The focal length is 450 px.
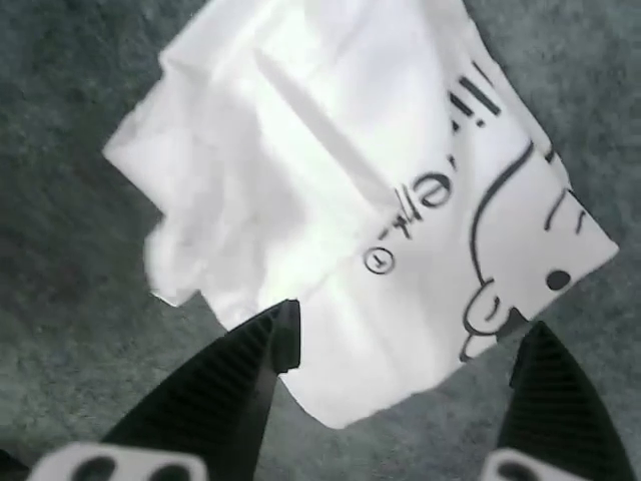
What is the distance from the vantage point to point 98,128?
16.7cm

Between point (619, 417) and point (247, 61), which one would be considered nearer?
point (247, 61)

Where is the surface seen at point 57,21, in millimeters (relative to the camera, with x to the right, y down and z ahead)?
(-94, -76, 157)

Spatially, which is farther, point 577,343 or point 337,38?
point 577,343

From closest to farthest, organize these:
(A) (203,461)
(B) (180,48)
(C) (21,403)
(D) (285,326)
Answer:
(A) (203,461) < (D) (285,326) < (B) (180,48) < (C) (21,403)

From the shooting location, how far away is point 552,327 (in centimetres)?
21.6

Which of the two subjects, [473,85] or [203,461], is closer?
[203,461]

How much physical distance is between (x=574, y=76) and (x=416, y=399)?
0.161m

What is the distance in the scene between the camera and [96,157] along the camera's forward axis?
6.73 inches

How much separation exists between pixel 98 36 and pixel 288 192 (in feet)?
0.280

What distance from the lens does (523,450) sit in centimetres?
7.9

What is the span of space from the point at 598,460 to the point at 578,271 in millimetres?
141

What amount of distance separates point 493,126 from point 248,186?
98 mm

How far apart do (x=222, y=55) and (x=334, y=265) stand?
0.091 meters

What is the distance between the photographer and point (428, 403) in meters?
0.230

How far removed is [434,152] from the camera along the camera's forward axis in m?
0.170

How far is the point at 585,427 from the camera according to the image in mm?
83

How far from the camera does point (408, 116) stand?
16.7 cm

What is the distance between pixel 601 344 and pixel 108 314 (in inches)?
9.09

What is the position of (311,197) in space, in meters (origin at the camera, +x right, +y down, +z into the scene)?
(-0.007, -0.017, 0.181)

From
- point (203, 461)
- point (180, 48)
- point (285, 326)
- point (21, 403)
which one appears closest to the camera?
point (203, 461)

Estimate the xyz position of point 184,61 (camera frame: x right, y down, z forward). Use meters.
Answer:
(-0.051, -0.063, 0.161)

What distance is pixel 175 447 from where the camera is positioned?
80mm
